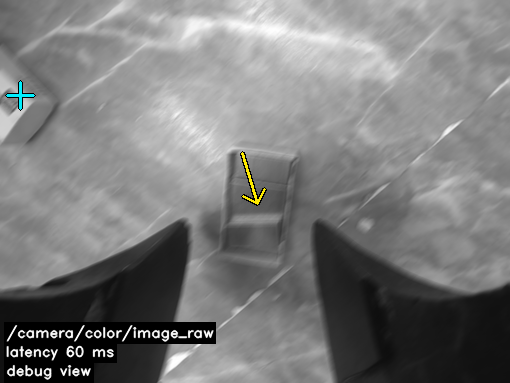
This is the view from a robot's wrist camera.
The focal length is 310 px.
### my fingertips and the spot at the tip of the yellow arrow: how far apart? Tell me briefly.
It measures 14mm.

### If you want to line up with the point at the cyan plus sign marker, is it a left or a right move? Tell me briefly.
left

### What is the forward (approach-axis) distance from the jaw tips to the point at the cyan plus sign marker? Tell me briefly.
Something like 41mm.

